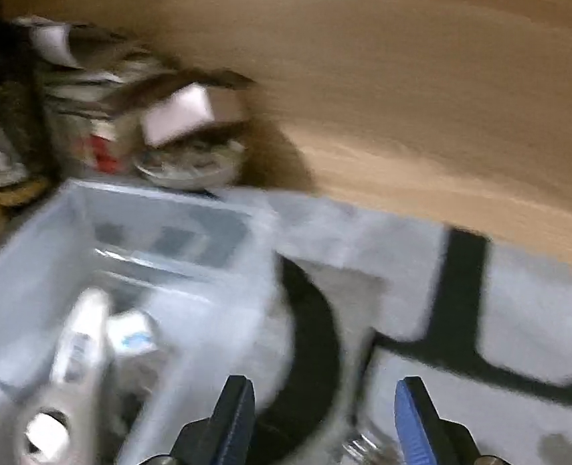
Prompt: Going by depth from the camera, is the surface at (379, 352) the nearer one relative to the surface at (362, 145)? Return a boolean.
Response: true

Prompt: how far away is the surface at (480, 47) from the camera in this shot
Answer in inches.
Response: 11.3

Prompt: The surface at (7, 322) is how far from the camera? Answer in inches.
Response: 8.9

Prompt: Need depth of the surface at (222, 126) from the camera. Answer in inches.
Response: 15.3

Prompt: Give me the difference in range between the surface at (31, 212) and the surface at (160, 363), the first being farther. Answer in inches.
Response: 4.4

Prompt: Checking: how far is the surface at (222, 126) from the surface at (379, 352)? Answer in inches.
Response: 10.1

